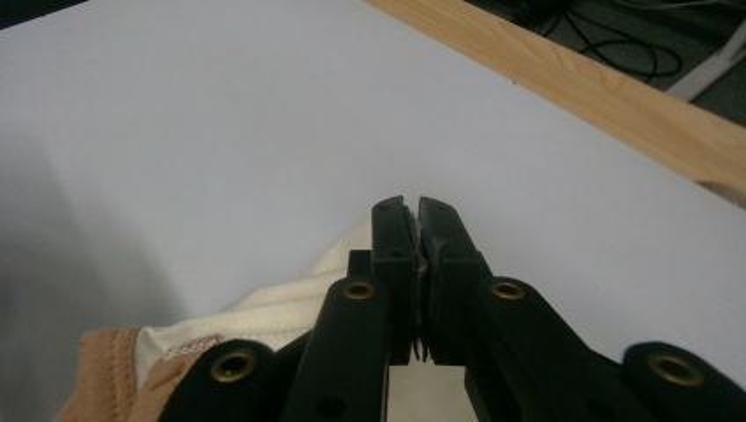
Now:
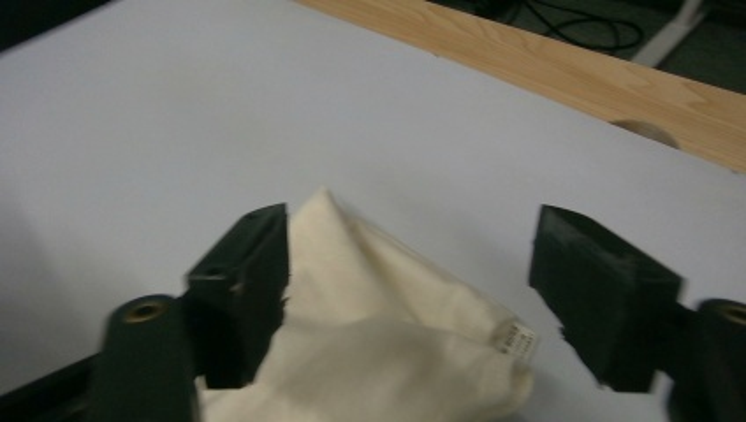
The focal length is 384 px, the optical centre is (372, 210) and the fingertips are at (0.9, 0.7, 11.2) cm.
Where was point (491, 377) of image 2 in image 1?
out of view
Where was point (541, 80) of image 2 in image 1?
[619, 123]
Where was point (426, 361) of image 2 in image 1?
out of view
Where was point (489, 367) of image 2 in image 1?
out of view
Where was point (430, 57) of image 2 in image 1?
[507, 83]
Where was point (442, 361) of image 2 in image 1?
out of view
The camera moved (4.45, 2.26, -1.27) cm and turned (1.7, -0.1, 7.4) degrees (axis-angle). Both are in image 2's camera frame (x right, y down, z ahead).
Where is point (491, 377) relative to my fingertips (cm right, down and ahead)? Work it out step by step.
Same point in image 1: out of view, so can't triangulate
Estimated depth ≈ 14.8 cm
Right of the camera = (x − centre x) × depth / focal length = (491 − 372) × 14.8 / 384 = 4.6 cm
Down from the camera = (y − centre y) × depth / focal length = (377 − 210) × 14.8 / 384 = 6.4 cm
From the fingertips = (right, down, depth) − fingertips = (4.6, 6.4, 14.8) − (0.9, 0.7, 11.2) = (3.7, 5.7, 3.6) cm
Between the fingers? no
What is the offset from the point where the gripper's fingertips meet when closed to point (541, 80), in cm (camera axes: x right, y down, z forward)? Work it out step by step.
Same point in image 1: (619, 123)
Lens distortion: small
Without the rotation = (619, 123) rotated by (-1.7, 0.1, -7.4) degrees = (606, 104)
Shift in x = 606 − 541 = 65 px
Pixels from centre = 606 − 372 = 234 px
Depth = (focal length × move right − pixels from centre × move ahead) / shift = (384 × 4.45 − 234 × (-1.27)) / 65 = (1708.8 − (-297.18)) / 65 = 2005.98 / 65 = 30.9 cm
Right of the camera ≈ 13.7 cm
Down from the camera ≈ -10.6 cm
From the fingertips = (right, down, depth) − fingertips = (13.7, -10.6, 30.9) − (0.9, 0.7, 11.2) = (12.8, -11.3, 19.7) cm
Between the fingers? no
